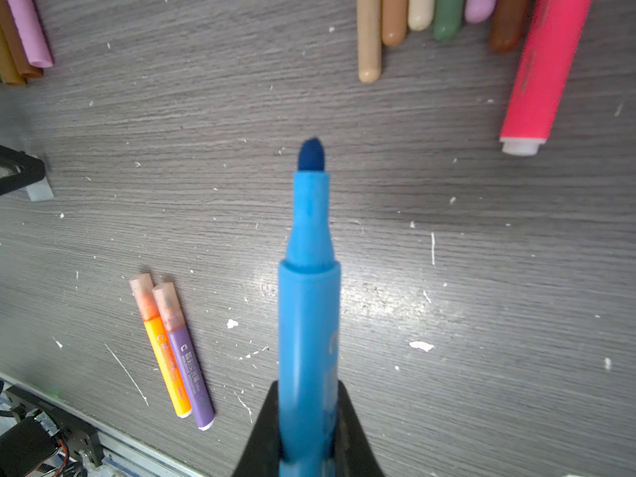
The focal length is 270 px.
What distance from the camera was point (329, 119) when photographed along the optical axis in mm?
141

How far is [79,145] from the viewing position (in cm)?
20.6

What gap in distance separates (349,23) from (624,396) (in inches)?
8.33

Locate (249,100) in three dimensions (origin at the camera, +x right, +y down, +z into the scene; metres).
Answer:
(-0.039, -0.074, 0.152)

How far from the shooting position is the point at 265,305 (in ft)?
0.623

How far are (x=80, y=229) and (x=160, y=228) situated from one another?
0.333 feet

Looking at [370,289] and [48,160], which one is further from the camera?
[48,160]

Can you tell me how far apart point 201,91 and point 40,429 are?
0.495 m

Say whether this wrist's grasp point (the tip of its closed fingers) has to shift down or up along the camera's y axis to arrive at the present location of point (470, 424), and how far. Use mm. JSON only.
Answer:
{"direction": "down", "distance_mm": 54}

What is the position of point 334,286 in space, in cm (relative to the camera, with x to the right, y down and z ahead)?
(0.3, 0.9, 5.6)

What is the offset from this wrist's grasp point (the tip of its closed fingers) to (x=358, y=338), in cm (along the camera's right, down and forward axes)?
(3.0, 0.9, 7.9)

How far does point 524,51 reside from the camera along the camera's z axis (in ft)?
0.348

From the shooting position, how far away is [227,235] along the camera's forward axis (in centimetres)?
18.3

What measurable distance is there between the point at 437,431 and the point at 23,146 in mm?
395

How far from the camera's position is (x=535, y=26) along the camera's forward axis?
3.99 inches

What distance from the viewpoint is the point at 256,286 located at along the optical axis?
0.188 m

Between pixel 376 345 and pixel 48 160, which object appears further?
pixel 48 160

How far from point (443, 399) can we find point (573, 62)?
0.550ft

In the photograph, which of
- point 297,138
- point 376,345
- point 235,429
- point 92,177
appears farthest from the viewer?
point 235,429

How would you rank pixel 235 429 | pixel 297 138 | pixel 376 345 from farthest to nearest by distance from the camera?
pixel 235 429 → pixel 376 345 → pixel 297 138

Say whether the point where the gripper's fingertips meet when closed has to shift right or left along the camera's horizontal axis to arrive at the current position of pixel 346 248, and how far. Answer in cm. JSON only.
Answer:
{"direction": "right", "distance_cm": 2.1}

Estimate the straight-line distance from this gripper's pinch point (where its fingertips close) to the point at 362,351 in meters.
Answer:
0.089

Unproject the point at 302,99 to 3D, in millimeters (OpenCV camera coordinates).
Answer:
(-9, -69, 142)

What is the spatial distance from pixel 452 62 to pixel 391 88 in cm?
2.6

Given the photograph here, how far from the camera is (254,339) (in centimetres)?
20.3

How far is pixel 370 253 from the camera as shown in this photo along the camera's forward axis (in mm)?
154
